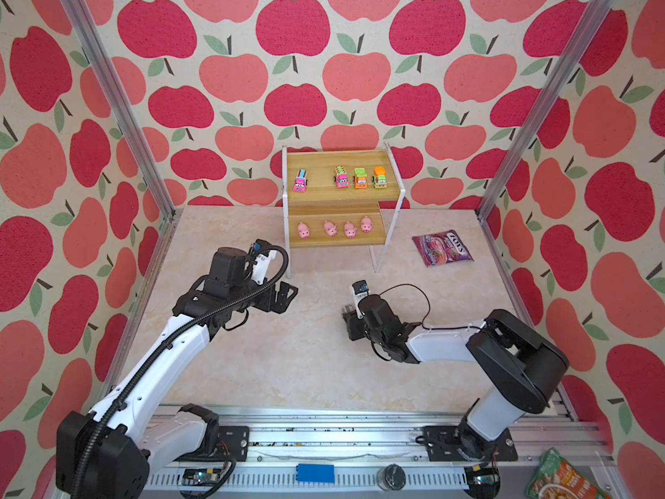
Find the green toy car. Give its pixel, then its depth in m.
(361, 182), 0.808 m
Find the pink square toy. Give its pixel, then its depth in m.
(330, 229), 0.934 m
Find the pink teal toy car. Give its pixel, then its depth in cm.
(300, 185), 79.9 cm
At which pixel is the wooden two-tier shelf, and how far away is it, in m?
(331, 198), 0.801 m
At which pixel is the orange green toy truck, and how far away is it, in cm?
(379, 177), 80.8 cm
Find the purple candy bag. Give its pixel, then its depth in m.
(441, 247), 1.089 m
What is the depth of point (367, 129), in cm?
103.0
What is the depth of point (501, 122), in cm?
100.5
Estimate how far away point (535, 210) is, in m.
0.989
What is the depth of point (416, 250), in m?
1.121
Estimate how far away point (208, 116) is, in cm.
99.0
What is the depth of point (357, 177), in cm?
80.9
